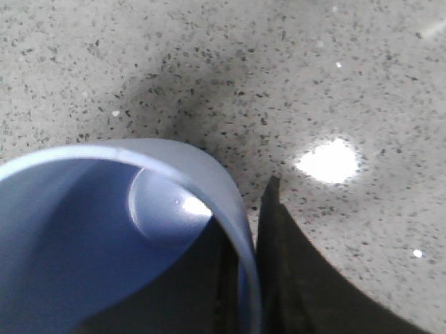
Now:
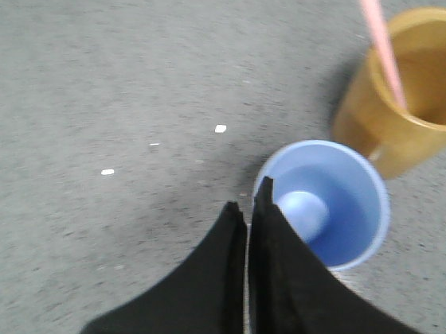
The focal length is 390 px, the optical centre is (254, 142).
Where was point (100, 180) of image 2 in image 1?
out of view
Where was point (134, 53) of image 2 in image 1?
out of view
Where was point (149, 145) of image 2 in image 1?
out of view
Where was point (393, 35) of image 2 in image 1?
out of view
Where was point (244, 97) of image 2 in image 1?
out of view
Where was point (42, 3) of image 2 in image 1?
out of view
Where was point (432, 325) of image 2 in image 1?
out of view
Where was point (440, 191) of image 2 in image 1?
out of view
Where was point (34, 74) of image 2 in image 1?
out of view
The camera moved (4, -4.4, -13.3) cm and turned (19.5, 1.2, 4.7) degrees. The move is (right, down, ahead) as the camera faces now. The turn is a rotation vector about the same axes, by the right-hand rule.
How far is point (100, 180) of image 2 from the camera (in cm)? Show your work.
Same point in image 1: out of view, so can't triangulate
Depth ≈ 34.3 cm
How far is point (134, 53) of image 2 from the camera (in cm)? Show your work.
Same point in image 1: out of view, so can't triangulate
Depth ≈ 37.9 cm
